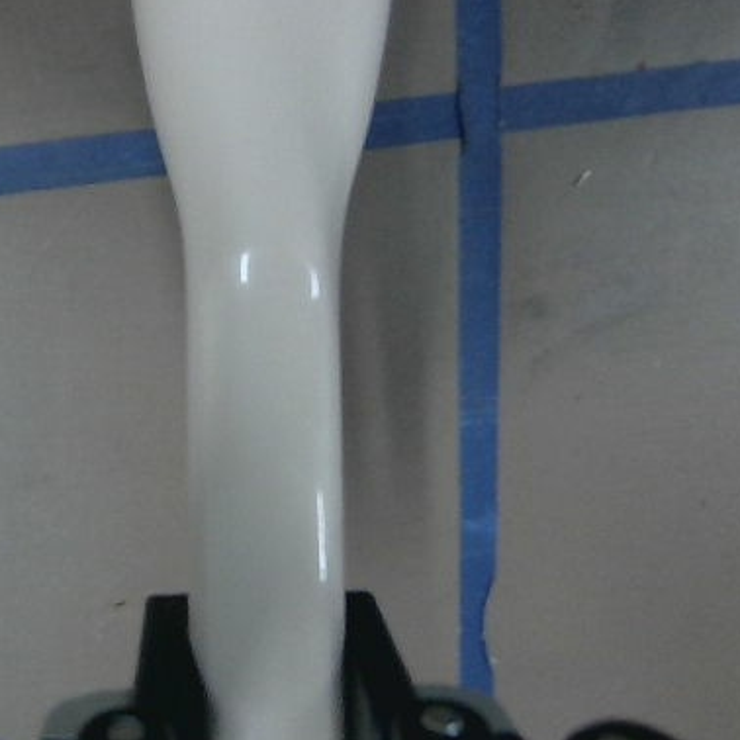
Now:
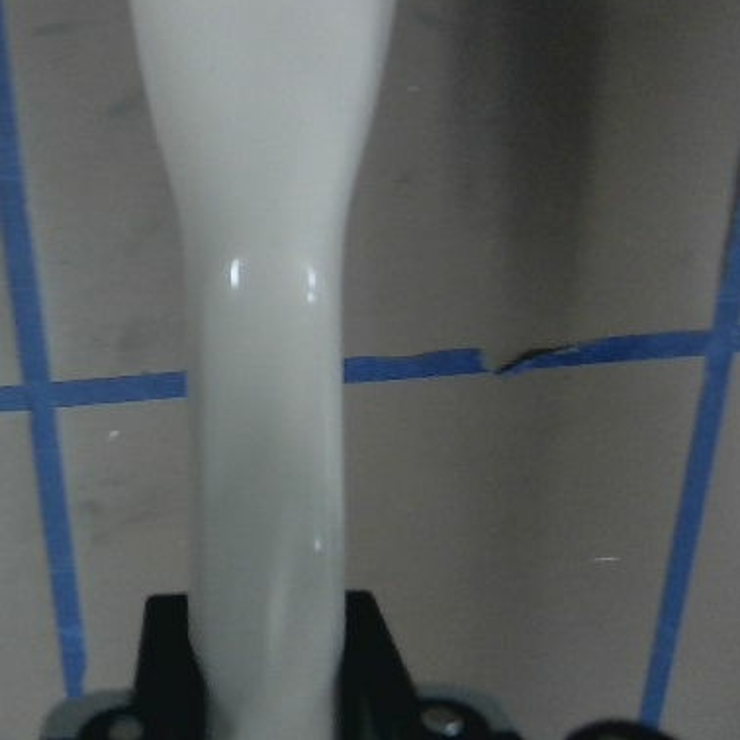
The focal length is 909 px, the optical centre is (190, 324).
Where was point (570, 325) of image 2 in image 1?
out of view
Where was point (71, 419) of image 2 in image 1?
[521, 153]
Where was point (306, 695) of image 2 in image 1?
moved
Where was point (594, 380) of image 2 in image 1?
out of view
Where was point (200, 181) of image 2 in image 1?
moved
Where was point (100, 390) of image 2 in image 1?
[571, 99]
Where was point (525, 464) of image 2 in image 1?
out of view
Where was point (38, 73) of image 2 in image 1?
out of view
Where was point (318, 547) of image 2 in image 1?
moved
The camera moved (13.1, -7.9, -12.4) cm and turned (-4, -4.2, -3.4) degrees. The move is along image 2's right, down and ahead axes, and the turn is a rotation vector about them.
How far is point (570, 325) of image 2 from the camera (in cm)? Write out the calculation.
In image 1: out of view, so can't triangulate
Depth by eye ≈ 30.8 cm
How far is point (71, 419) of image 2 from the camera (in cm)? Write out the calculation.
In image 1: (521, 153)
Lens distortion: small
With the camera's turn undone = (521, 153) rotated by (4, 4.2, 3.4) degrees = (617, 103)
Parallax in x = 617 - 71 = 546 px
Pixels from centre = 617 - 190 = 427 px
Depth = (focal length * move right - pixels from centre * move ahead) / parallax = (909 * 13.1 - 427 * (-12.4)) / 546 = (11907.9 - (-5294.8)) / 546 = 17202.7 / 546 = 31.5 cm
